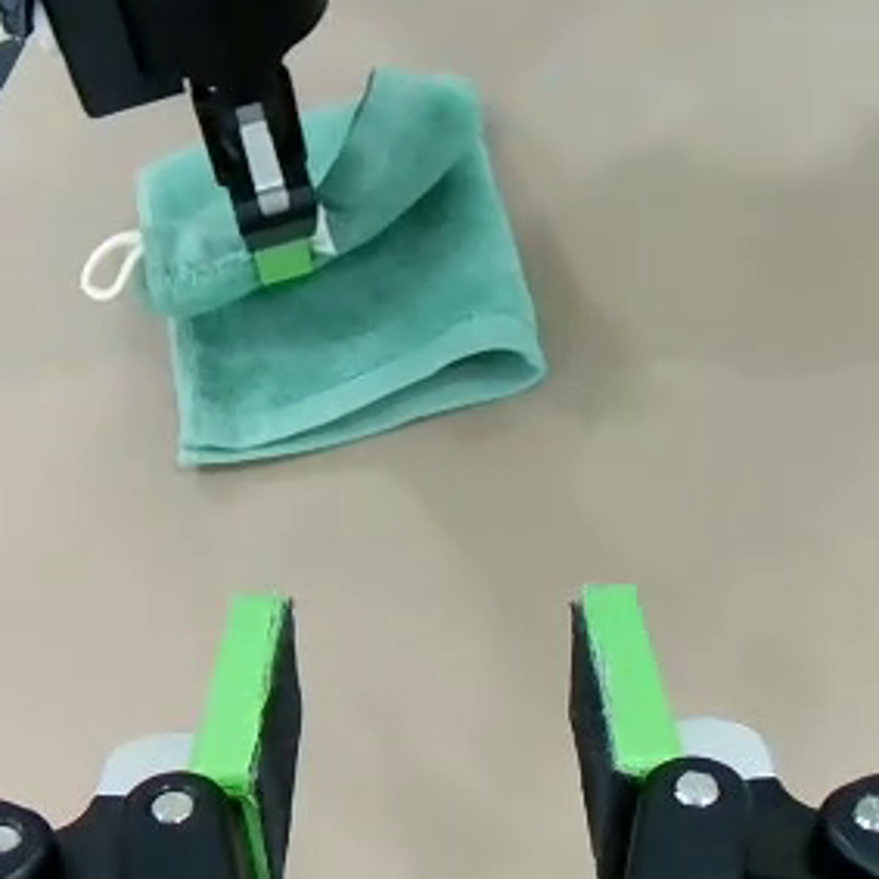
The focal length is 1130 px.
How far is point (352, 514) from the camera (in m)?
0.456
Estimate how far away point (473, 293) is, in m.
0.493
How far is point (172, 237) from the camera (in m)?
0.523
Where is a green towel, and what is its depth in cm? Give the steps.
Pixel: (408, 327)
Endpoints: (160, 312), (505, 218)
Size in pixels = sqrt((505 - 160)^2 + (312 - 218)^2) = 358 px
Actual size ≈ 16.3 cm
Depth = focal length * actual size / size in pixels = 1130 * 16.3 / 358 = 51.4 cm
